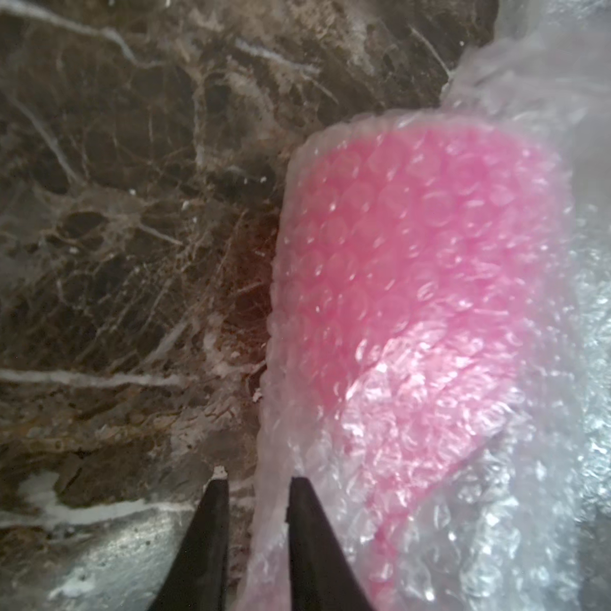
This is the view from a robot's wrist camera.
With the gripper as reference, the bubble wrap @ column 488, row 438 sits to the right.
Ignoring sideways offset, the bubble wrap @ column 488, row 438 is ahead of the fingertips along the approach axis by 2 centimetres.
